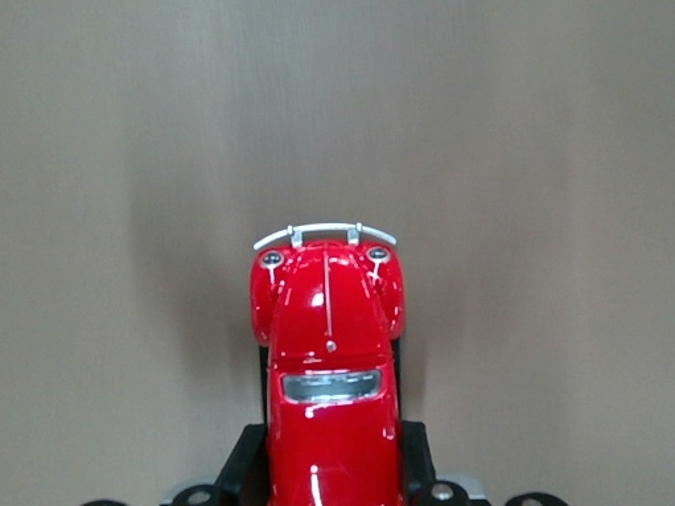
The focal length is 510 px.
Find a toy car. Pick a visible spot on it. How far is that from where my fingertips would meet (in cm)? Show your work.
Where the fingertips would meet: at (335, 451), depth: about 16.4 cm
Toy car: at (329, 291), depth: about 13.0 cm
Forward = object depth - fingertip depth = 13.0 - 16.4 = -3.4 cm
Right of the fingertips: about 0.1 cm
Down from the fingertips: about -5.4 cm
Distance = sqrt(forward^2 + right^2 + down^2) = sqrt((-3.4)^2 + 0.1^2 + (-5.4)^2) = 6.4 cm
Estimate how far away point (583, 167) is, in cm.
16.7
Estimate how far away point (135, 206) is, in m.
0.15
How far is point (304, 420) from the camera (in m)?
0.12
